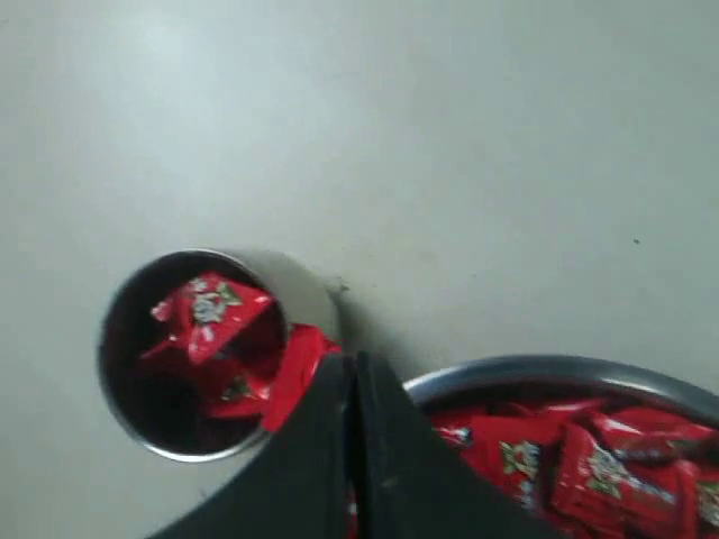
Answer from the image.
From this vantage point, how far off is the point at (500, 98)? Use meters. Reply in plain English.

0.24 m from the camera.

How far away does the point at (469, 124) sit from the point where this was shot? Use meters. Reply in plain English.

0.24 m.

Say which is nearer to the lens: the point at (356, 492) or the point at (303, 195). Reply in plain English.

The nearer one is the point at (356, 492).

The point at (70, 484) — depth? Use meters. Reply in plain English.

Approximately 0.27 m.

depth check: the point at (76, 94) vs the point at (427, 340), which is farther
Reply in plain English.

It's the point at (76, 94).

